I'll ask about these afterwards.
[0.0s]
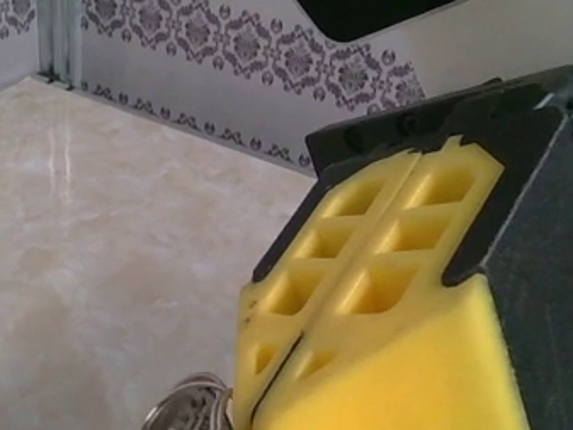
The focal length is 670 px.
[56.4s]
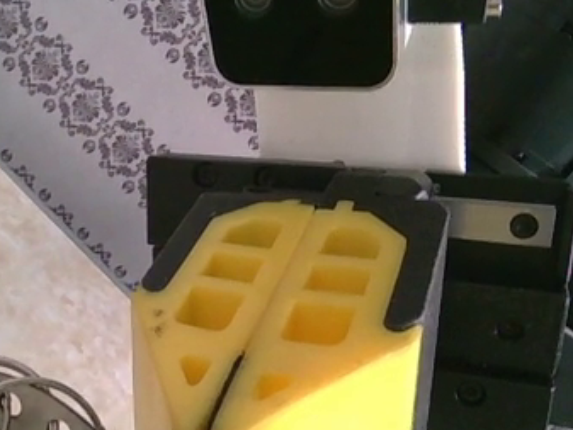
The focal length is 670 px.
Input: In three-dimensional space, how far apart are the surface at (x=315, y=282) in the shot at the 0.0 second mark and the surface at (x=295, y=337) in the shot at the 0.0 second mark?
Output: around 0.6 inches
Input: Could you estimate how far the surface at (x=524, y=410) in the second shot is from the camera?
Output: around 6.1 inches
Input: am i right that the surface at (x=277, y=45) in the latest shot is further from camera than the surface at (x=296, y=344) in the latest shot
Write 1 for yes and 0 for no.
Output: 1
